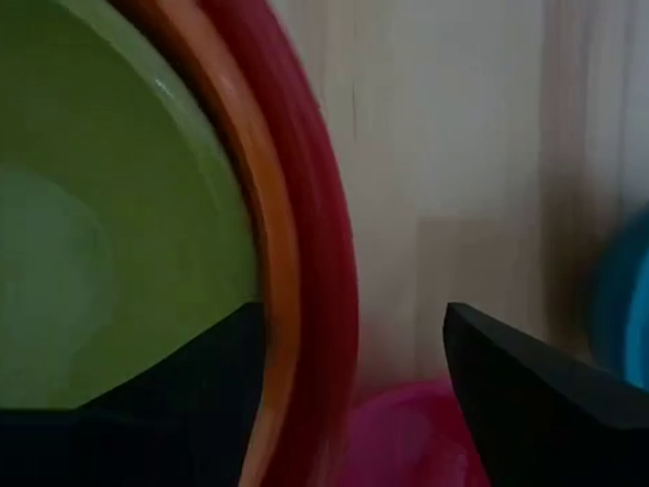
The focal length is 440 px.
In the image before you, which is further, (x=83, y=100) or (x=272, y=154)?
(x=83, y=100)

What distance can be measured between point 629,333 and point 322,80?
0.168m

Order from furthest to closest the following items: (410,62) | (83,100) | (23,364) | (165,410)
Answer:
(410,62), (23,364), (83,100), (165,410)

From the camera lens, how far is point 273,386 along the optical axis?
0.113m

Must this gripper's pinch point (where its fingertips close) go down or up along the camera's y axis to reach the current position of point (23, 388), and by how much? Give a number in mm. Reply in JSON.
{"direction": "down", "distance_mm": 38}

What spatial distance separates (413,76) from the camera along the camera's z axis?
21.4 centimetres

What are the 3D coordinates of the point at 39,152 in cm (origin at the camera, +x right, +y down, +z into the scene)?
(-10.4, -3.3, 15.7)

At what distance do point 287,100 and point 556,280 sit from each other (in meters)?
0.198

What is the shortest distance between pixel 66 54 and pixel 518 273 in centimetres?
22.4

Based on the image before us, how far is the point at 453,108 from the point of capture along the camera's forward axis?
0.220 m

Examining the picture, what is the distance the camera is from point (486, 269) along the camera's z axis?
0.233 m

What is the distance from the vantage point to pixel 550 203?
236 mm

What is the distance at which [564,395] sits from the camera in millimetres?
64

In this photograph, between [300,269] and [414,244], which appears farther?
[414,244]

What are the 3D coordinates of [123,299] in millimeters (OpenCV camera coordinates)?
(-78, 22, 169)

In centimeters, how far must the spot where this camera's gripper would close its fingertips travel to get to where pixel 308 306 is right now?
1.2

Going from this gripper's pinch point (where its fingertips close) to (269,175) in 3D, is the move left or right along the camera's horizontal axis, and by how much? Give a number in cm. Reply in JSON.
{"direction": "left", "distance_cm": 2.0}

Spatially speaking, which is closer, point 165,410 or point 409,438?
point 165,410

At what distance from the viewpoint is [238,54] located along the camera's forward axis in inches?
4.12

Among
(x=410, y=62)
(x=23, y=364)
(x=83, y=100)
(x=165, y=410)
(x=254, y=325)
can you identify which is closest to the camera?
(x=165, y=410)

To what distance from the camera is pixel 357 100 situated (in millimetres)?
210

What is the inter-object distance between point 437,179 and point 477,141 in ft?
0.094

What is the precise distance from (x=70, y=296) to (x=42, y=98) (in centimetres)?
7.5

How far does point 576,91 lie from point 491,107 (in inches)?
1.93

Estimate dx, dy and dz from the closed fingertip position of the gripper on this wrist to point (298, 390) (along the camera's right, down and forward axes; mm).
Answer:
(-14, 19, 5)

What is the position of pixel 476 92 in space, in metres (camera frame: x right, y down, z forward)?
(0.075, -0.075, 0.221)

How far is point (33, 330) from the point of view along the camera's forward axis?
0.555 feet
